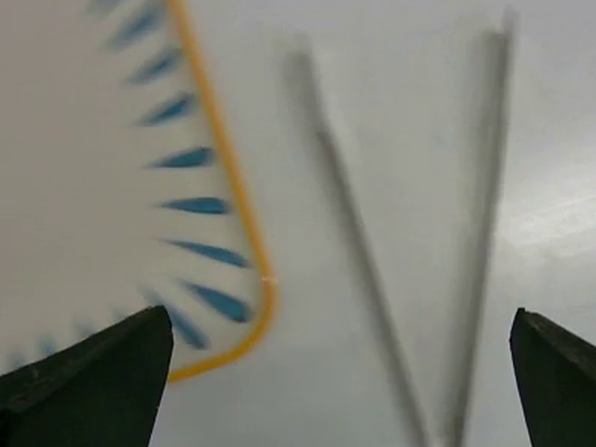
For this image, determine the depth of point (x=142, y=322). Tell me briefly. The distance from the camera to point (x=142, y=322) is 13.8 cm.
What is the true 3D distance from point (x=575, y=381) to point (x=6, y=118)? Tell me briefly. Taking depth into account, point (x=575, y=381) and point (x=6, y=118) are 41.1 cm apart.
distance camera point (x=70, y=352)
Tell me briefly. The estimated depth of point (x=70, y=352) from the camera is 11.7 cm.
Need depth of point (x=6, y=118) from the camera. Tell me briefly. From the viewpoint of this photo, point (x=6, y=118) is 41.7 cm away.
